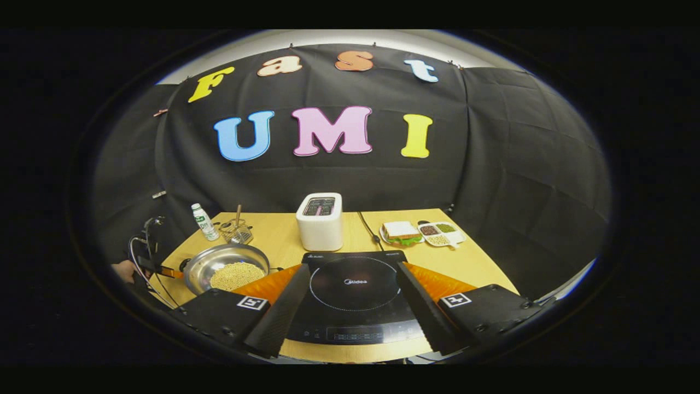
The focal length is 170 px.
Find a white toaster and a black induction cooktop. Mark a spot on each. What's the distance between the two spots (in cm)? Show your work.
White toaster: at (319, 212), depth ≈ 47.6 cm
Black induction cooktop: at (353, 312), depth ≈ 25.0 cm
Offset in the image plane ≈ 22.9 cm
Depth offset = 47.6 - 25.0 = 22.6 cm
Straight-line distance = √(offset in the image plane² + depth offset²) = √(22.9² + 22.6²) = 32.2 cm
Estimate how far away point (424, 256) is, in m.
0.451
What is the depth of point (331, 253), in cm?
43.2
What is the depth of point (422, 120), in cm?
63.8
